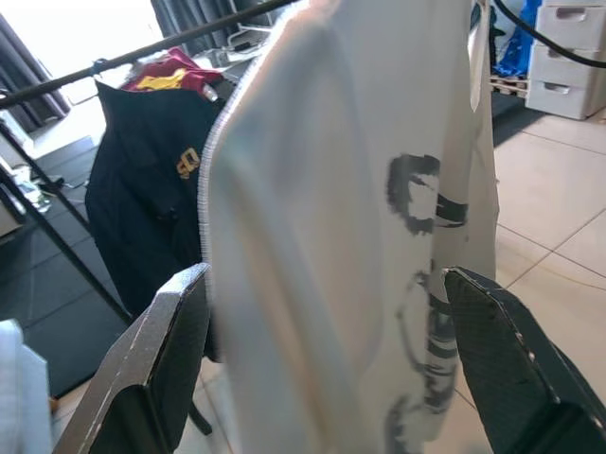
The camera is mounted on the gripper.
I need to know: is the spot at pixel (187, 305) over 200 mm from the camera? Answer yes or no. No
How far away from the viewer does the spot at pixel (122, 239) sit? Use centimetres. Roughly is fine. 64 cm
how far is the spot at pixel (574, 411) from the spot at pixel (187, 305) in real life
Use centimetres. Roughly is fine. 8 cm
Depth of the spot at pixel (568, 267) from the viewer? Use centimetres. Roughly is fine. 103 cm
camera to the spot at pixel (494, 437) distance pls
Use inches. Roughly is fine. 3 in
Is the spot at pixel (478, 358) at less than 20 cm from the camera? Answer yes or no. Yes
